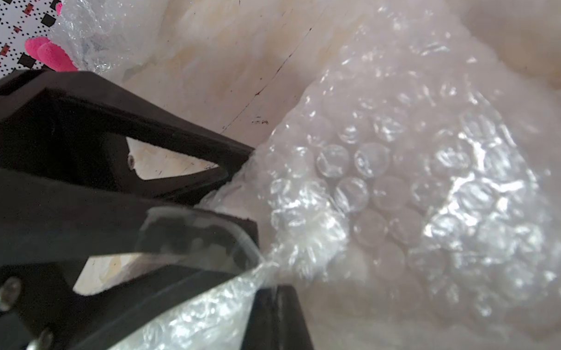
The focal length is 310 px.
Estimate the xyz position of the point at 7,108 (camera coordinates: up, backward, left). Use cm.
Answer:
(2.0, -9.6, 8.8)

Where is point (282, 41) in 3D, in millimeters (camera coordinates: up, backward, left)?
(88, -211, -1)

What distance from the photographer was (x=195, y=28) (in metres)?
0.305

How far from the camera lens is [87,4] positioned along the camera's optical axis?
11.42 inches

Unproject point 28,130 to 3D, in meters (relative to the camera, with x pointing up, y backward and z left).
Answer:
(0.014, -0.100, 0.084)

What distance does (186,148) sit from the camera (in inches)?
4.86

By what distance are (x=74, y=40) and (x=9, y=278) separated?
0.310 m

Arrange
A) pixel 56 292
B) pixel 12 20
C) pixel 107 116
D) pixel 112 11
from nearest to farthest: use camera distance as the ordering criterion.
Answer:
pixel 56 292, pixel 107 116, pixel 112 11, pixel 12 20

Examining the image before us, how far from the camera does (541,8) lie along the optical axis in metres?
0.119

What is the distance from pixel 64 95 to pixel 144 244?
0.221 feet

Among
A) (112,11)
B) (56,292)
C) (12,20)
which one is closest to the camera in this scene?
(56,292)

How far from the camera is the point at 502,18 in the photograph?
4.97 inches

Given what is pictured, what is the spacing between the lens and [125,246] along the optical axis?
0.268 feet

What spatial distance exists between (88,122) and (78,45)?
0.855 ft

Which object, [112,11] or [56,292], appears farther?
[112,11]

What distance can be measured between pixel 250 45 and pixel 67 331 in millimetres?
199

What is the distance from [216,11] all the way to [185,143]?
0.713 ft

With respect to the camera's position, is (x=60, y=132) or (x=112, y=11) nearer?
(x=60, y=132)

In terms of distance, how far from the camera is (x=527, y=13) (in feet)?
0.398

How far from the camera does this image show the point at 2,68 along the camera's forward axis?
51.3 centimetres

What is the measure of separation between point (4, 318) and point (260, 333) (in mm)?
66

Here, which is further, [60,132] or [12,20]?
[12,20]

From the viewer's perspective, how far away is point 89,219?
0.077m
